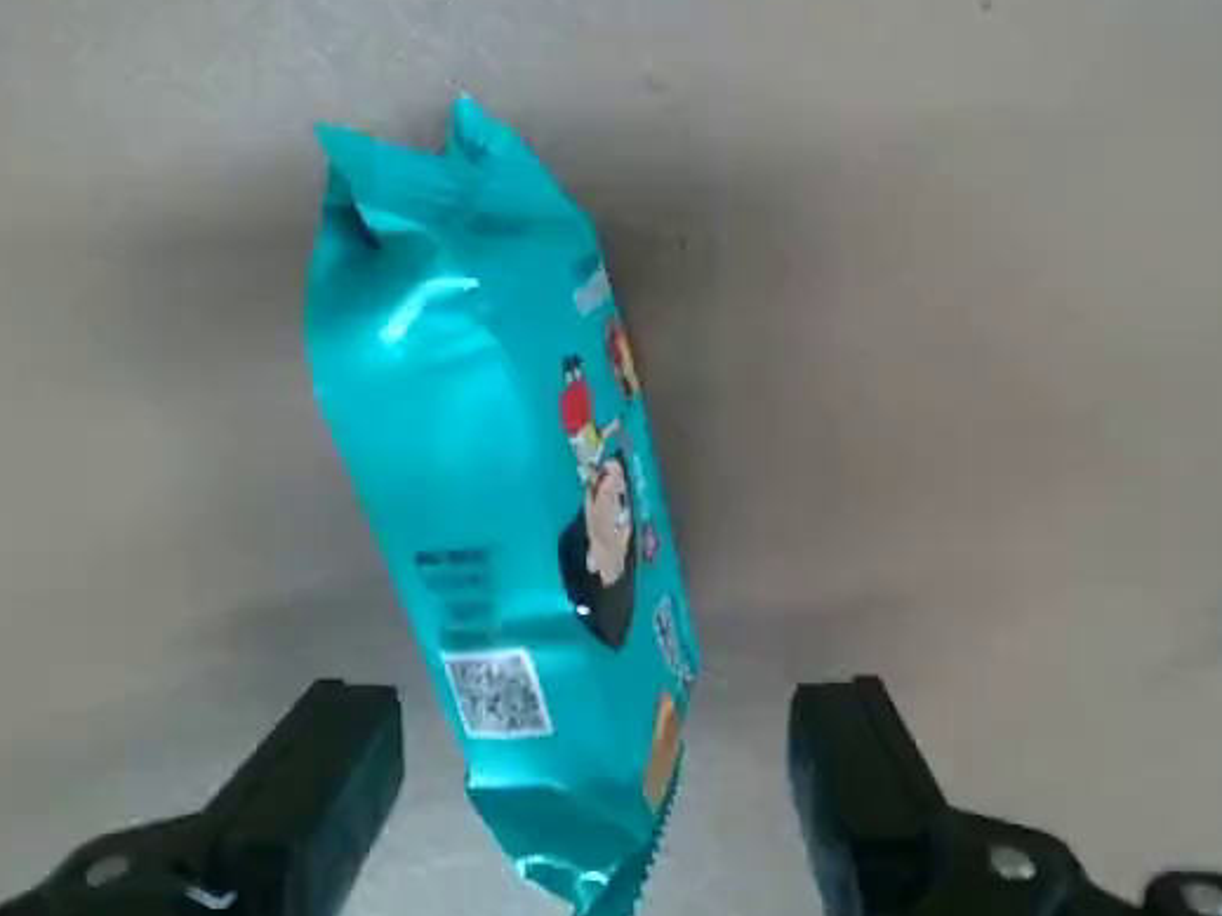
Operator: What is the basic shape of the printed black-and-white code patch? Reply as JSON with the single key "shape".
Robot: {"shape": "square"}
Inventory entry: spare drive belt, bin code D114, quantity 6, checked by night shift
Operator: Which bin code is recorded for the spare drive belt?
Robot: D114
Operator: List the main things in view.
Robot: Teal packet, two dark gripper fingers, greyish surface
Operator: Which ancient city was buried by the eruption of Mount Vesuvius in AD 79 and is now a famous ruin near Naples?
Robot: Pompeii
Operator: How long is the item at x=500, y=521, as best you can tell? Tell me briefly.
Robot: About 12.2 cm.
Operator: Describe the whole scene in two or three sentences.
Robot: A shiny teal packet with a cartoon figure and a QR code printed on it lies on a plain greyish surface. Two dark gripper fingers reach in from the bottom of the view, one on either side of the packet's lower end.
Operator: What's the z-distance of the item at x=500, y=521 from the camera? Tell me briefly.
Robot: 12.6 cm or so.
